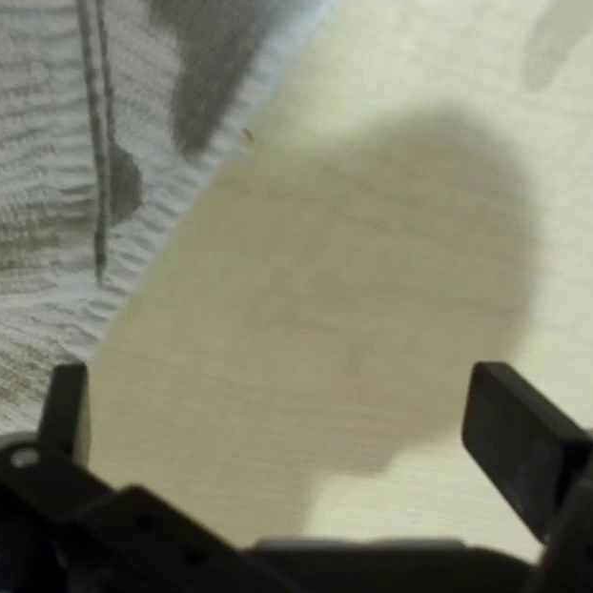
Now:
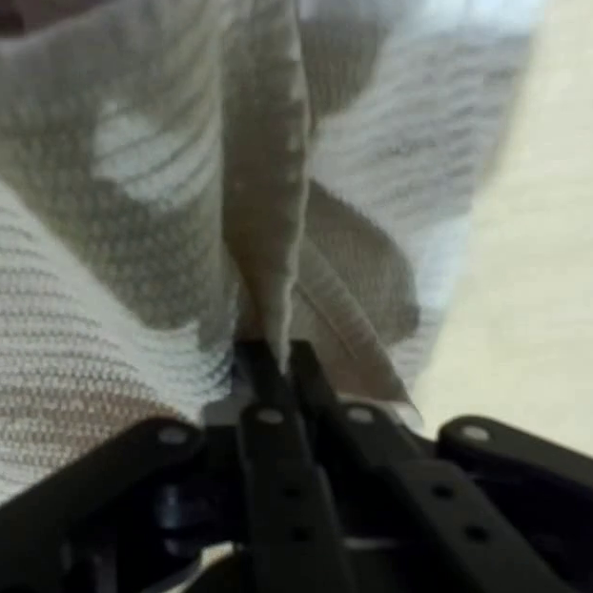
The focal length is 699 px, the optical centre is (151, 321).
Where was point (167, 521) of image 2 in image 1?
on the gripper
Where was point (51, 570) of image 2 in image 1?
on the gripper
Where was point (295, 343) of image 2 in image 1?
moved
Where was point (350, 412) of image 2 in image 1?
on the gripper
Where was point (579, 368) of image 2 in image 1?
[426, 446]
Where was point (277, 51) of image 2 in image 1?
out of view
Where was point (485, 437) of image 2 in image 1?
on the gripper
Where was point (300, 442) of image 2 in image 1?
on the gripper
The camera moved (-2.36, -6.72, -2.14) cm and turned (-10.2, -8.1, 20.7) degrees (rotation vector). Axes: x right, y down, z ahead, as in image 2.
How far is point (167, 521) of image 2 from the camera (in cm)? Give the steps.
In image 1: it moves with the camera, so can't triangulate
Depth ~ 12.2 cm
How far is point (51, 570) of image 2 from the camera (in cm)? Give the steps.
In image 1: it moves with the camera, so can't triangulate
Depth ~ 9.1 cm
